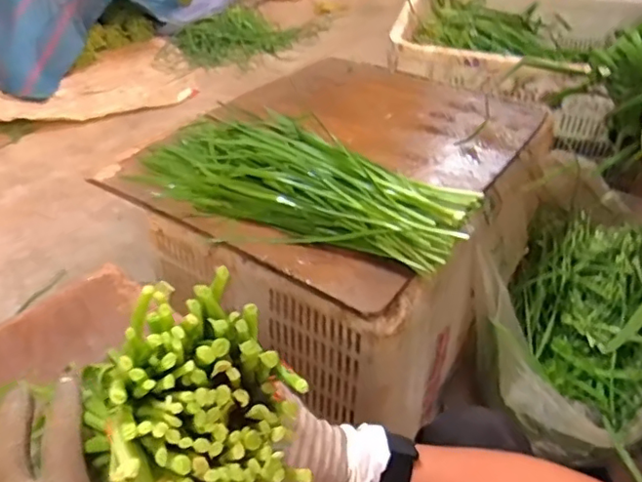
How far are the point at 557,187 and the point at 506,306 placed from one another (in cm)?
35.4

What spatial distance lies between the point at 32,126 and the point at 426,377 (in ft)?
4.64

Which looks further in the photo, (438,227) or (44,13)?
(44,13)

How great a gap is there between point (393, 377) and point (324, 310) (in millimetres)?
130

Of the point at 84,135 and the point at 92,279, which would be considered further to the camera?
the point at 84,135

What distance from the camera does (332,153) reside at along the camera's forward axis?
71.2 centimetres

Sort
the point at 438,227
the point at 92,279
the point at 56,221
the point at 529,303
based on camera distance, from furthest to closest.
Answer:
the point at 56,221 > the point at 529,303 > the point at 92,279 > the point at 438,227

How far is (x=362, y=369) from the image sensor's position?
2.219 ft

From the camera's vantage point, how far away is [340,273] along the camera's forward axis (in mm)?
656

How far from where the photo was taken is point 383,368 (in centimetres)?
68.6

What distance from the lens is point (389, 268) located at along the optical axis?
65.5 centimetres

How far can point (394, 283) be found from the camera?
64.3 centimetres

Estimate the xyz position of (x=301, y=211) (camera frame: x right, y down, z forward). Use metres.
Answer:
(-0.023, -0.035, 0.692)

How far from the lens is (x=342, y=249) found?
67.9cm

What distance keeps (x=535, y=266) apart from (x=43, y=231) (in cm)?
105.8

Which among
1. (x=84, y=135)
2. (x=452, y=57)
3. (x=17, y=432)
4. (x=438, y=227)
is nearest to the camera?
(x=17, y=432)

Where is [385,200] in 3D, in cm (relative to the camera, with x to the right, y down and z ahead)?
(7.4, -4.6, 66.7)

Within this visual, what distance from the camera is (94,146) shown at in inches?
63.15

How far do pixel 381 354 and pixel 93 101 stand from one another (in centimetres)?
148.0

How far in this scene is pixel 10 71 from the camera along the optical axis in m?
1.83

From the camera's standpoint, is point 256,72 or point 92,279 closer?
point 92,279

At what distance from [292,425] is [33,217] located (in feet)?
3.93

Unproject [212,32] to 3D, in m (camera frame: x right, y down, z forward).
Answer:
(-0.399, -0.763, 2.121)
